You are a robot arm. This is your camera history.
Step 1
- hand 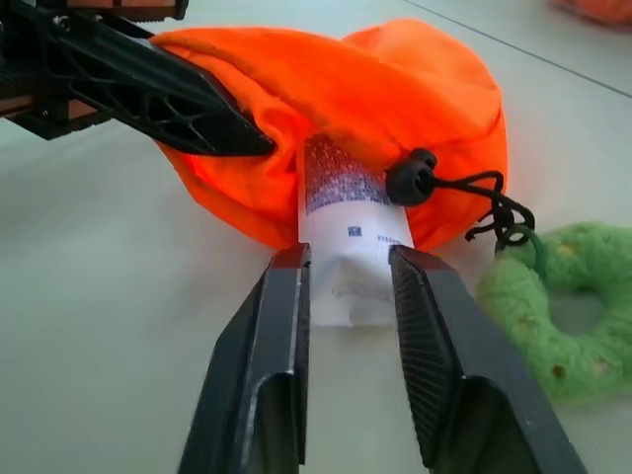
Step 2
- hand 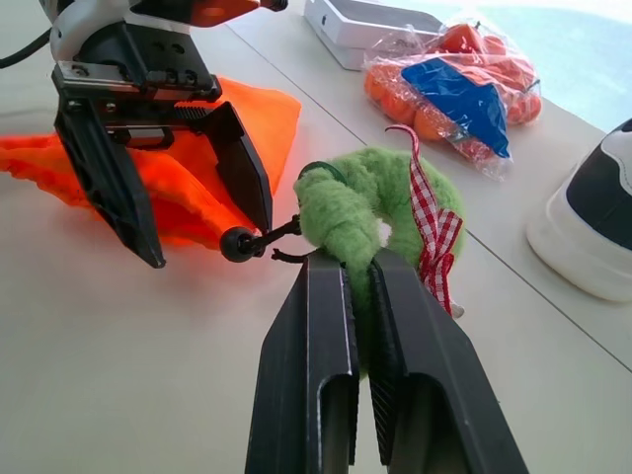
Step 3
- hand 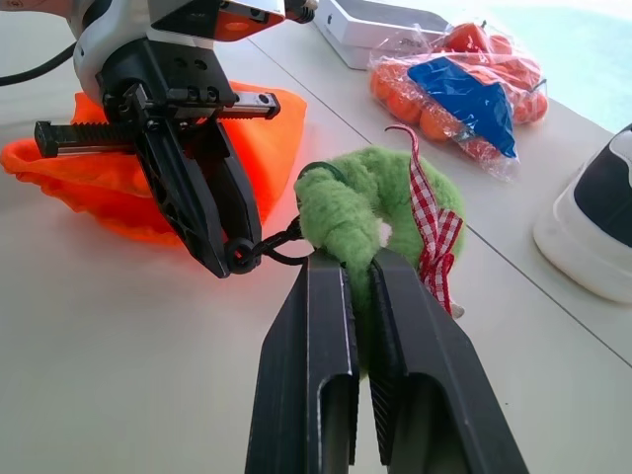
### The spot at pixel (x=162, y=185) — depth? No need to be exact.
0.16 meters

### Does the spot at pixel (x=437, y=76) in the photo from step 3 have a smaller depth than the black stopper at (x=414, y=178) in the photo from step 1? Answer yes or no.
No

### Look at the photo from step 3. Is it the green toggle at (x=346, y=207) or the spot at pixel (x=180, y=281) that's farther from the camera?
The spot at pixel (x=180, y=281)

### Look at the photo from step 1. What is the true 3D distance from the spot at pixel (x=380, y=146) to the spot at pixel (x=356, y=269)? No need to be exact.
0.04 meters

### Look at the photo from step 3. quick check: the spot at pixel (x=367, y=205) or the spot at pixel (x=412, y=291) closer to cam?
The spot at pixel (x=412, y=291)

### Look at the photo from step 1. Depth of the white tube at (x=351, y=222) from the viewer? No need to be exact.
0.12 meters

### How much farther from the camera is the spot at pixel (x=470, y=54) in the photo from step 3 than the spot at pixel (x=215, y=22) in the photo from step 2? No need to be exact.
0.24 meters

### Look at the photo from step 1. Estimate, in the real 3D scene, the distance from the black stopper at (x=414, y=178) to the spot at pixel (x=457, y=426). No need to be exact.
0.08 meters

